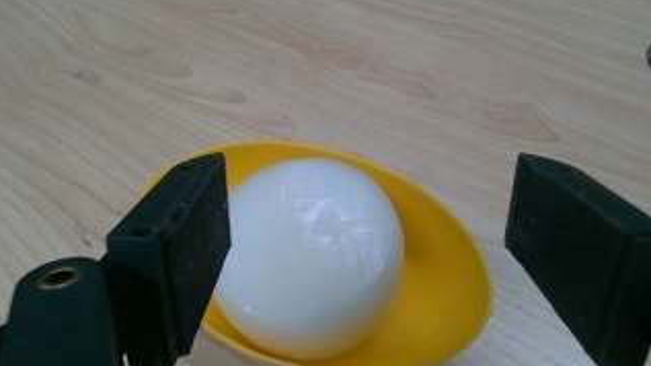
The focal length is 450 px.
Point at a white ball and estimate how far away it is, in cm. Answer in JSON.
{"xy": [313, 266], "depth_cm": 13.5}
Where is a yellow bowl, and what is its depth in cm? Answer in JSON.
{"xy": [440, 315], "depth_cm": 14.2}
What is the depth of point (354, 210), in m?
0.144
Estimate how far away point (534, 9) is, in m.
0.289
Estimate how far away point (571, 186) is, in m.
0.083
